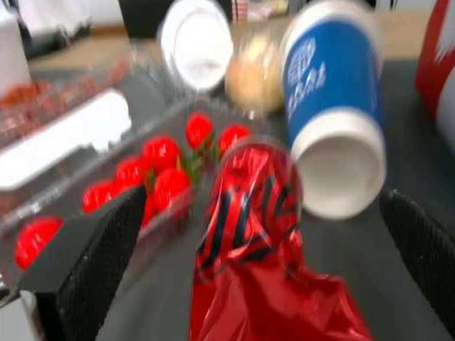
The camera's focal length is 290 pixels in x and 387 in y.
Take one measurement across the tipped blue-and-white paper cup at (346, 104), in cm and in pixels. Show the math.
Actual span ≈ 6.4 cm
Edges: (285, 108), (380, 103)
Apparent span = √((380 - 285)² + (108 - 103)²) = 95 px
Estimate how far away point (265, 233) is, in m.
0.14
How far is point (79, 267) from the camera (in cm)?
7.4
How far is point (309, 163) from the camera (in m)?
0.18
